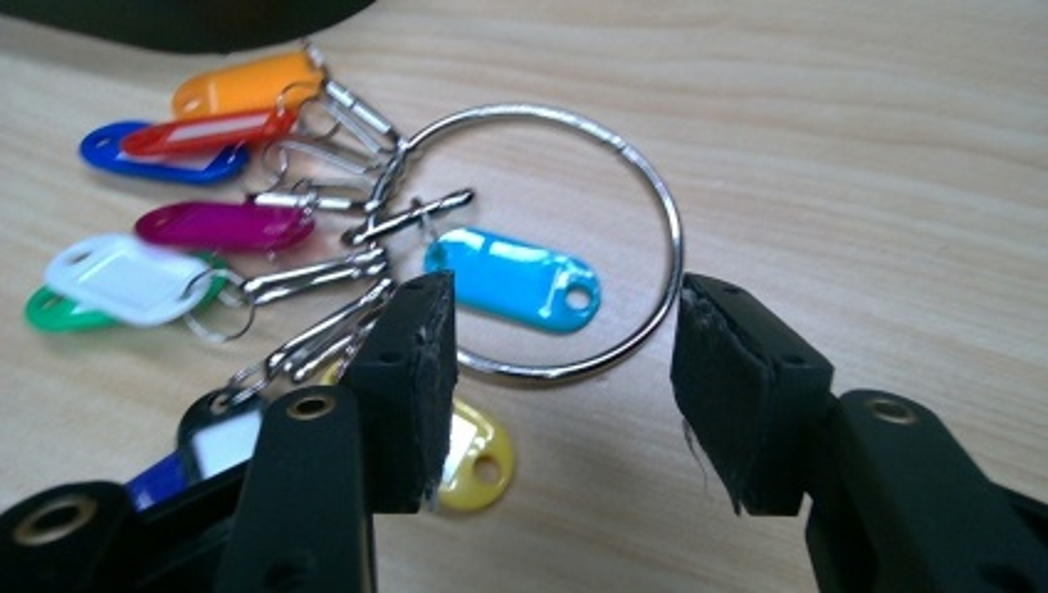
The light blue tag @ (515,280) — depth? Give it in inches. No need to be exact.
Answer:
6 inches.
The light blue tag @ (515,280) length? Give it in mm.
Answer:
48 millimeters.
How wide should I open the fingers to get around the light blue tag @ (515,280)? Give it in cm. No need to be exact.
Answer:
2 centimeters.
